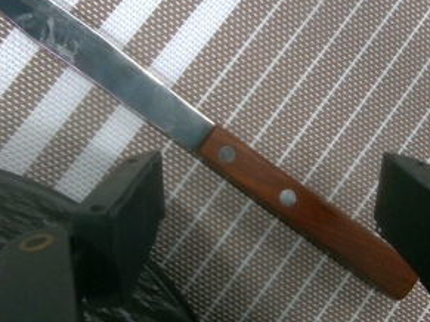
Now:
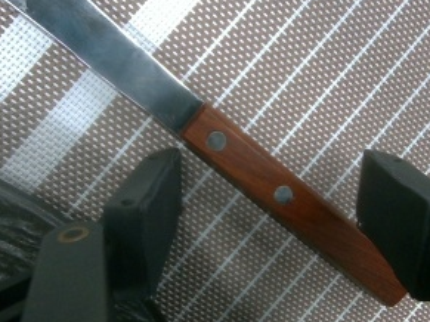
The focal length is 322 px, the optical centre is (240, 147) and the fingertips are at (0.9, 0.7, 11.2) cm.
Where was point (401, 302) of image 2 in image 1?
[410, 295]
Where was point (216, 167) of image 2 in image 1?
[228, 177]
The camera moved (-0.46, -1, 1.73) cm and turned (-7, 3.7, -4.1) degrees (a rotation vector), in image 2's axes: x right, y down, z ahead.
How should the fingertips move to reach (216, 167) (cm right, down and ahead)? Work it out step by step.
Same point in image 1: (228, 177)
Lens distortion: small
Corrected for the turn = (228, 177) rotated by (7, -3.7, 4.1) degrees = (206, 136)
Shift in y = 136 - 167 = -31 px
Pixels from centre = 136 - 147 = -11 px
Depth = (focal length * move down - pixels from centre * move ahead) / shift = (322 * (-1) - (-11) * 1.73) / (-31) = (-322 - (-19.03)) / (-31) = -302.97 / (-31) = 9.8 cm
Right of the camera = (x - centre x) * depth / focal length = (216 - 240) * 9.8 / 322 = -0.7 cm
Down from the camera = (y - centre y) * depth / focal length = (167 - 147) * 9.8 / 322 = 0.6 cm
From the fingertips = (right, down, depth) - fingertips = (-0.7, 0.6, 9.8) - (0.9, 0.7, 11.2) = (-1.6, -0.1, -1.4) cm
Between the fingers? yes
